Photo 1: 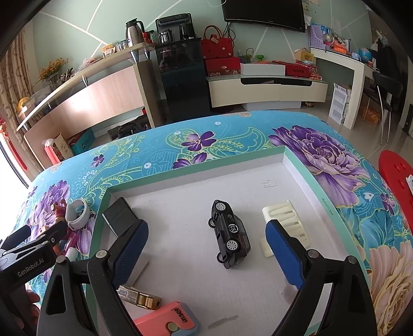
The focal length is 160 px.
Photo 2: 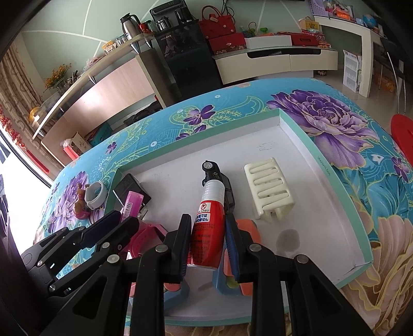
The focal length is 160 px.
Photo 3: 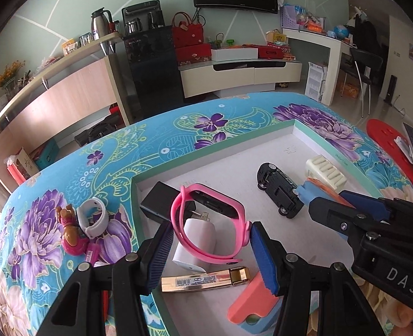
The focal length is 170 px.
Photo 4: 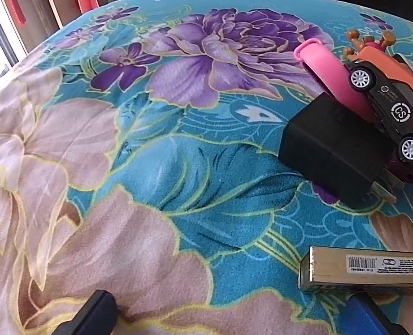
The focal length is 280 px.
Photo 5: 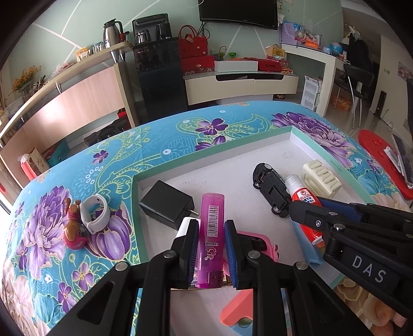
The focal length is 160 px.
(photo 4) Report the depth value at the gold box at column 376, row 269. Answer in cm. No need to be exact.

9 cm

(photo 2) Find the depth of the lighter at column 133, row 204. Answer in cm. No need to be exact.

15 cm

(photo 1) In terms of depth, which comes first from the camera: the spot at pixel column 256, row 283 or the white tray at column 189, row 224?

the spot at pixel column 256, row 283

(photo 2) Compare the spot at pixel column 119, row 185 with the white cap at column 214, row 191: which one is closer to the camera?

the white cap at column 214, row 191

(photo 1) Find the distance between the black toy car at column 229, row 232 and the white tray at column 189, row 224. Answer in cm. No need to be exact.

6 cm

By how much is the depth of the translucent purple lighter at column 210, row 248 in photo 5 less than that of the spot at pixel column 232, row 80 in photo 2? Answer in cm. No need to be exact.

98 cm

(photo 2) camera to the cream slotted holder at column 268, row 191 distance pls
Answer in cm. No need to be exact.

12 cm

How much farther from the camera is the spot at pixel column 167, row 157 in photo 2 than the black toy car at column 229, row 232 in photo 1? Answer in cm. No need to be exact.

11 cm

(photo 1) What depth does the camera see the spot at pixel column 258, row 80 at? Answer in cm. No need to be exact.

109 cm

